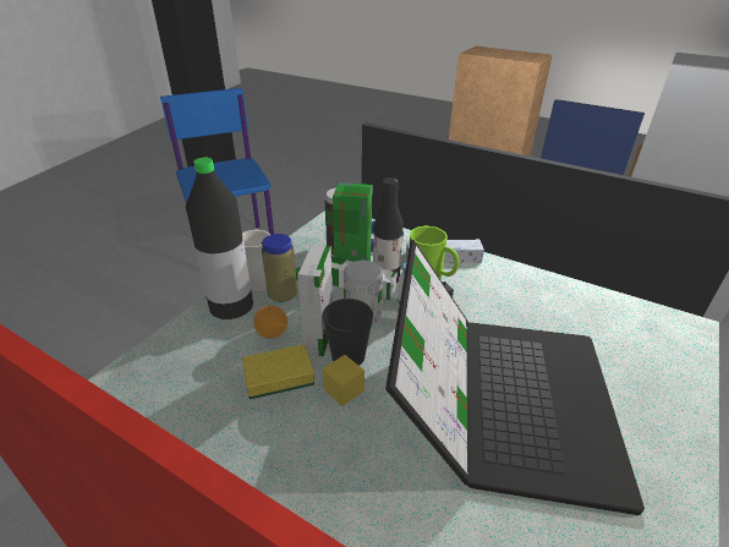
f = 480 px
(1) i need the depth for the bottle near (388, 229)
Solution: Somewhere near 37.8 in.
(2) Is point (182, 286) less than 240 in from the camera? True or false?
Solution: true
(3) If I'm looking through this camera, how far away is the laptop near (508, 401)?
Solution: Estimated at 30.4 in.
